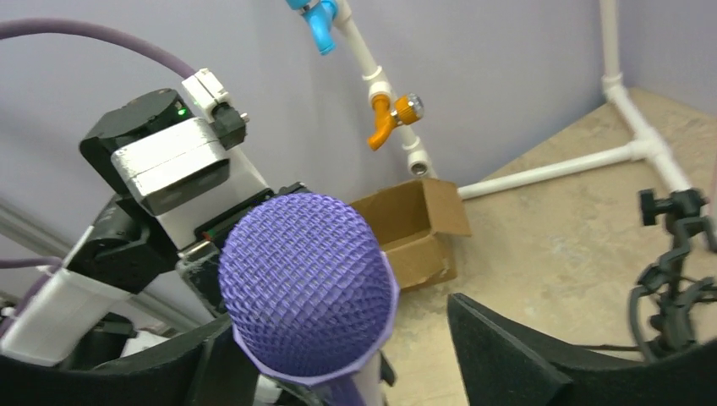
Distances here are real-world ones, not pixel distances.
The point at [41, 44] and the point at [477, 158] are 725 millimeters apart.
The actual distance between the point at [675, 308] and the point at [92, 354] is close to 549 millimeters.
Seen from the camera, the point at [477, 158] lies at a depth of 769 millimeters.
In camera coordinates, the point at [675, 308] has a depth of 228 millimeters.
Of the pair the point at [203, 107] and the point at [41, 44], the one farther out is the point at [41, 44].
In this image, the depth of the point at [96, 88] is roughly 507 millimeters.
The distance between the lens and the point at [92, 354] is 414 millimeters.
